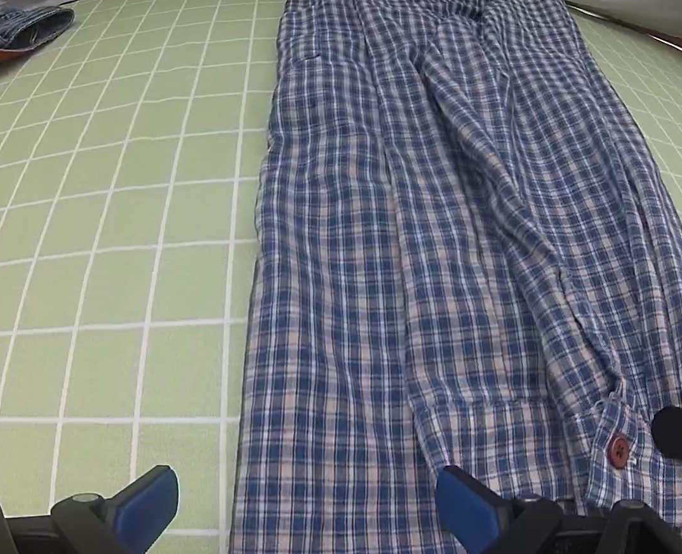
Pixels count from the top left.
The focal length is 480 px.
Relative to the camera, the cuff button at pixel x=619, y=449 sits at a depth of 17.1 cm.
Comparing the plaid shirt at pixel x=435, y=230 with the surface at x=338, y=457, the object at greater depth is the plaid shirt at pixel x=435, y=230.
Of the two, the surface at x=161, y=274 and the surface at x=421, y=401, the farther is the surface at x=161, y=274.
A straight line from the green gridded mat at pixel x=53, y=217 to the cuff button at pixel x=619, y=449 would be 32.0 cm long.
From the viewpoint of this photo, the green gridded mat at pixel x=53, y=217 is 24.2 cm away.
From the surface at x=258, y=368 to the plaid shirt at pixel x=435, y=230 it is 10.6 cm.
